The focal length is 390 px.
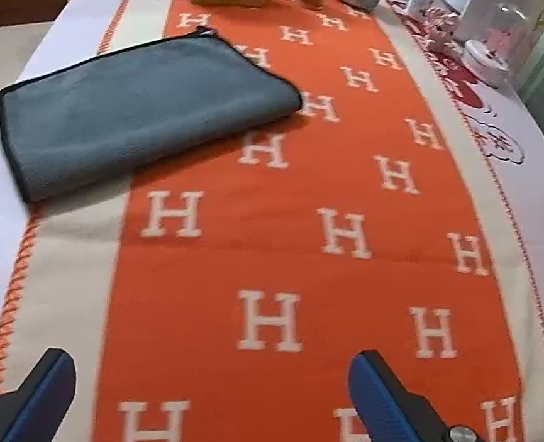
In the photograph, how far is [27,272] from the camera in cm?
24.9

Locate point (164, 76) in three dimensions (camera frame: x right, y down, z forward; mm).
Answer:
(-113, -161, 394)

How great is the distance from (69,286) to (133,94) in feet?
0.70

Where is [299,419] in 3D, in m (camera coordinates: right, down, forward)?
(0.023, 0.136, 0.243)

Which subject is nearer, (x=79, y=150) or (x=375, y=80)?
(x=79, y=150)

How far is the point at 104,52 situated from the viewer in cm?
42.2

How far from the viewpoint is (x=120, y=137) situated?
322mm

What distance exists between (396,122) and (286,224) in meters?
0.24

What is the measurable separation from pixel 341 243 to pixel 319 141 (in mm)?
125

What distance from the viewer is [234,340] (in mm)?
264

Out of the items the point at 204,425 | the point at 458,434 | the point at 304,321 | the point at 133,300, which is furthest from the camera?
the point at 304,321

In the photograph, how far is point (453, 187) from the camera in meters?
0.42

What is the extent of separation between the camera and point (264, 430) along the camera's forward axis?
9.19 inches

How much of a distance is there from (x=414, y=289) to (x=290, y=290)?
0.392 feet

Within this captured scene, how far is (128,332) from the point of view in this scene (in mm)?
248

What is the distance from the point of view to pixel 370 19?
660 mm

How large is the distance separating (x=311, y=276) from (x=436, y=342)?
0.417 ft

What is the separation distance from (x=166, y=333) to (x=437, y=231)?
283 mm

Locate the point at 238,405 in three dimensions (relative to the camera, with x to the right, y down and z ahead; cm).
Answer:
(-2.0, 12.4, 23.9)

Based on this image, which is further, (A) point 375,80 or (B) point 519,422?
(A) point 375,80

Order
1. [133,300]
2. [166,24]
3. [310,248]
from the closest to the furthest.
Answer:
[133,300] → [310,248] → [166,24]

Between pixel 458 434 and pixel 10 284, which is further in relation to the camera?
pixel 10 284

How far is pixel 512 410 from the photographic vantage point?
0.928ft
